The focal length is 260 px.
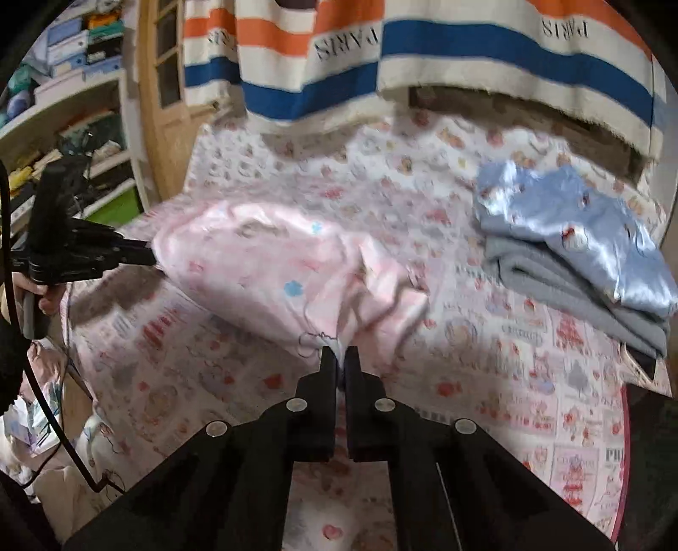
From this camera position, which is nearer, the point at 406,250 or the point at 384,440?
the point at 384,440

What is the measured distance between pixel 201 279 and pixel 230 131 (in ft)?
1.87

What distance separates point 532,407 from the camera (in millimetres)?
129

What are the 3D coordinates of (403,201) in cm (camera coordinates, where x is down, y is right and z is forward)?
(-13.2, 9.9, 38.5)

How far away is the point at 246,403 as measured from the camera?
5.77 inches

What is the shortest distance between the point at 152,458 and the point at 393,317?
201mm

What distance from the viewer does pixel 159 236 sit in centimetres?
21.0

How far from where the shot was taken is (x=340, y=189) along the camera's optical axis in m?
0.42

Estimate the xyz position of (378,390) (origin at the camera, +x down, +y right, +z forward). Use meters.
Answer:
(0.036, 0.014, 0.085)

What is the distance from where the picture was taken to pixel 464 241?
0.29 metres

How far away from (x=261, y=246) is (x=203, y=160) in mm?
648

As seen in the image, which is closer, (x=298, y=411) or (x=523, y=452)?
(x=298, y=411)

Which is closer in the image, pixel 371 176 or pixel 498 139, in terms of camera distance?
pixel 498 139

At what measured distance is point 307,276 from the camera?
0.522ft

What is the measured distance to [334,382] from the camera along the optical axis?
0.09 meters

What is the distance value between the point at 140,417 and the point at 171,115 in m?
1.28

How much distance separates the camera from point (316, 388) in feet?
0.28
